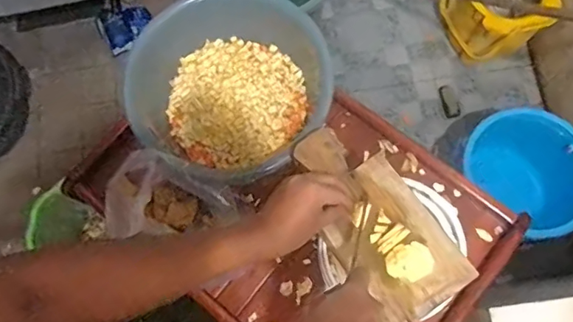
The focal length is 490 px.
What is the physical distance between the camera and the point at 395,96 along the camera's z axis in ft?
4.88

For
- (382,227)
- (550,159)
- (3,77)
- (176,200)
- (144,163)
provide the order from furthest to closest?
1. (3,77)
2. (550,159)
3. (176,200)
4. (144,163)
5. (382,227)

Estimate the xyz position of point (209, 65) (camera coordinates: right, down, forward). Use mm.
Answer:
(-129, -159, 817)

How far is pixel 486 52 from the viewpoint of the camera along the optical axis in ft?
4.40

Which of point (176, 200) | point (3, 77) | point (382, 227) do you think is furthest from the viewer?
point (3, 77)

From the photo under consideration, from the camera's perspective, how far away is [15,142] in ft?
4.82

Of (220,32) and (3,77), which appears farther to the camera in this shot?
(3,77)

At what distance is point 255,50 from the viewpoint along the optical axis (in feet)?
2.77

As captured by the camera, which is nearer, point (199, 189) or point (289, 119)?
point (199, 189)

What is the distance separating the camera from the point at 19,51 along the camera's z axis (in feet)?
5.21

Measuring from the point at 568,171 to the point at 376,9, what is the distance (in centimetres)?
75.9

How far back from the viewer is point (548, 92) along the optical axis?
54.26 inches

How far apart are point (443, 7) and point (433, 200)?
1.01 m

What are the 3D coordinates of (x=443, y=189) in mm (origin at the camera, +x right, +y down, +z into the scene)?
(261, 48, 808)

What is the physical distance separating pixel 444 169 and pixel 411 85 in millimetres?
708

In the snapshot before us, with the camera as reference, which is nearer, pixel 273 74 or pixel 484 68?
pixel 273 74

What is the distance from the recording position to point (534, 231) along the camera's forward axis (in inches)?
44.84

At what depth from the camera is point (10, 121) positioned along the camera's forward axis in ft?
4.75

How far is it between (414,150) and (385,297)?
0.33m

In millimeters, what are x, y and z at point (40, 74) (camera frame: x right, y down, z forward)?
(-710, -250, 1437)

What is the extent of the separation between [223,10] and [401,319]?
0.52m

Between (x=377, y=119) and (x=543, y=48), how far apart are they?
0.79 meters

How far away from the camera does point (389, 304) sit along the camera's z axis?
57.9 centimetres
